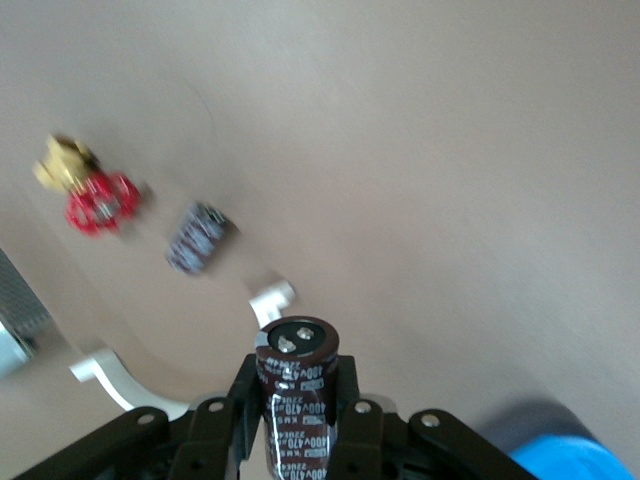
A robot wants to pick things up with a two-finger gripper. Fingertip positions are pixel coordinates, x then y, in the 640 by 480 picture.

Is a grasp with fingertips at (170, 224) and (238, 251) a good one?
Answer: Yes

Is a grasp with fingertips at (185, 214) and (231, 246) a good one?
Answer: Yes

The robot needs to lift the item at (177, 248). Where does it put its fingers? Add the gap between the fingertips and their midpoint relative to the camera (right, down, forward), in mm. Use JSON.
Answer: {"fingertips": [[178, 219], [229, 255]], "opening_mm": 48, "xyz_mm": [-92, -5, 297]}

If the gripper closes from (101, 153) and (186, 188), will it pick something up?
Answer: No

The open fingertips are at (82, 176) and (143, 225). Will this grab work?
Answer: Yes

